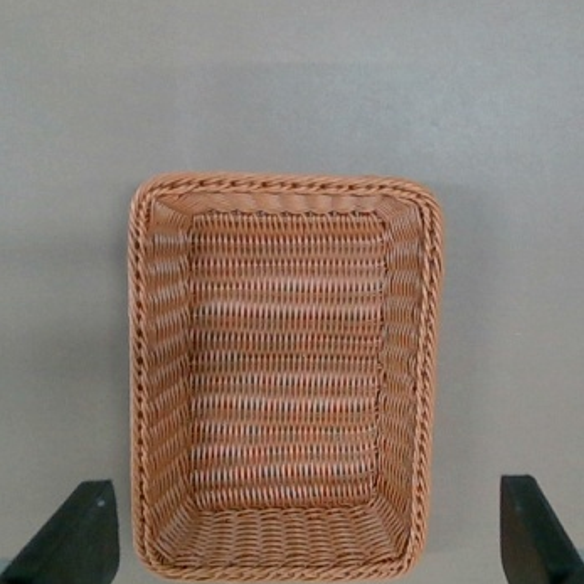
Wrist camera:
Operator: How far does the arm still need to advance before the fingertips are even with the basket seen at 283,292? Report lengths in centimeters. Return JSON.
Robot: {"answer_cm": 40.9}
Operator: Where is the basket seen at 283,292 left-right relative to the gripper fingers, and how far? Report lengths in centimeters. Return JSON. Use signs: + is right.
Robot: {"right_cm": -4.6}
